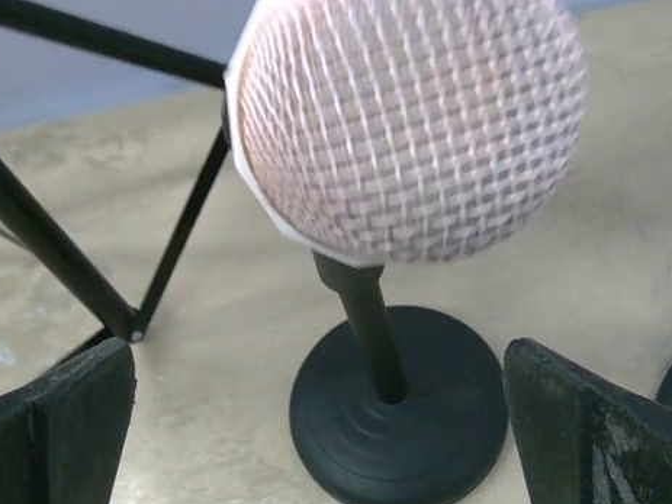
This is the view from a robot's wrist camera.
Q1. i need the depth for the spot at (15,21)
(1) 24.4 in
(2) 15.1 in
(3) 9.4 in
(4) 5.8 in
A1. 3

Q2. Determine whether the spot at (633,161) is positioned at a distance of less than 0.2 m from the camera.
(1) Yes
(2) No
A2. 2

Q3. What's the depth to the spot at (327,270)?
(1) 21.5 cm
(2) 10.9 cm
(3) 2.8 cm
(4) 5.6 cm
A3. 1

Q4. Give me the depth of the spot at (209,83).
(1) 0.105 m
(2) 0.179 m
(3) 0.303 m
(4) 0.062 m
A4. 3

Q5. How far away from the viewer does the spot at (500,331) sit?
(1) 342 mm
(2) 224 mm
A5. 1

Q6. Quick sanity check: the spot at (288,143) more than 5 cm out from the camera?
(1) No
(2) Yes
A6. 2

